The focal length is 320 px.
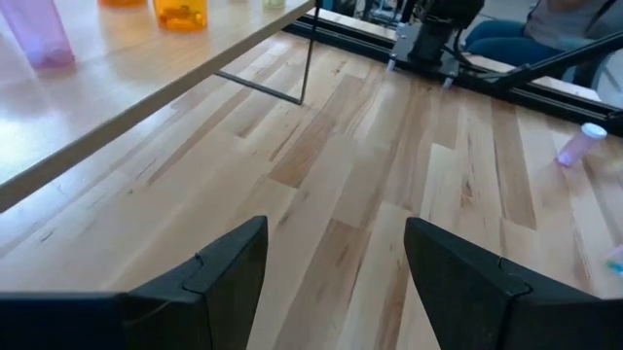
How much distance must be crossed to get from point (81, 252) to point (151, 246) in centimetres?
5.4

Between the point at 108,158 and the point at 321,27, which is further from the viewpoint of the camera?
the point at 321,27

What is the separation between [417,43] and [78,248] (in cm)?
59.0

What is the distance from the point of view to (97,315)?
0.111 feet

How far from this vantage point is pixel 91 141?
0.509ft

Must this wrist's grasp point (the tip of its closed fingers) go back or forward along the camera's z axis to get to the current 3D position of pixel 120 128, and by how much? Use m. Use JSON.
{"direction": "forward", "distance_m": 0.060}

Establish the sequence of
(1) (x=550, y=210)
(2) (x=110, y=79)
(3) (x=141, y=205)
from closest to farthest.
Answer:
(2) (x=110, y=79)
(3) (x=141, y=205)
(1) (x=550, y=210)

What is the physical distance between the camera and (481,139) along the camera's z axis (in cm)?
47.5

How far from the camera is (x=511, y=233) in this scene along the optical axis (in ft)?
1.146

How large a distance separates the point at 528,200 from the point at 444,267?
389 millimetres

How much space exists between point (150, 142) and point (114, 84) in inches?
7.58

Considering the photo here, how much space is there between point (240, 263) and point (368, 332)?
21.4 cm

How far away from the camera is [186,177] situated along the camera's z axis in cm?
33.4

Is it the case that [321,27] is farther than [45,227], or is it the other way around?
[321,27]

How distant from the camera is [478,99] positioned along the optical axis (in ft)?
1.854

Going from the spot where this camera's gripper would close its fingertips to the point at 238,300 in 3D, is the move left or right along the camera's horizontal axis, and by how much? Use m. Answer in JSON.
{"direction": "left", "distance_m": 0.028}

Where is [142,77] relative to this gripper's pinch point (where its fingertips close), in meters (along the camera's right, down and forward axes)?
(-0.116, -0.081, 0.083)

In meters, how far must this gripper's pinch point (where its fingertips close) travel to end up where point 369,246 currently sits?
0.210

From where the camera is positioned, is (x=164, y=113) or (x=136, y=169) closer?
(x=136, y=169)

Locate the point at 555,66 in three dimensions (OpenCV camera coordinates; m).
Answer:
(0.395, -0.183, 0.510)

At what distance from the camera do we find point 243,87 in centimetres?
47.4

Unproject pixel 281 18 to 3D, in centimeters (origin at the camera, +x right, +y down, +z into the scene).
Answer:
(-3.1, -15.3, 30.1)

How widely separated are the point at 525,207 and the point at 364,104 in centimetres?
26.0

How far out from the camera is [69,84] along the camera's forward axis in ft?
0.582

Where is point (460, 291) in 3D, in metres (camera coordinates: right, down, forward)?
(0.035, 0.027, 0.075)

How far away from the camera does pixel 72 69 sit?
0.188 metres

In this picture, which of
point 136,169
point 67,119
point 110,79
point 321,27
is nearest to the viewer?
point 67,119
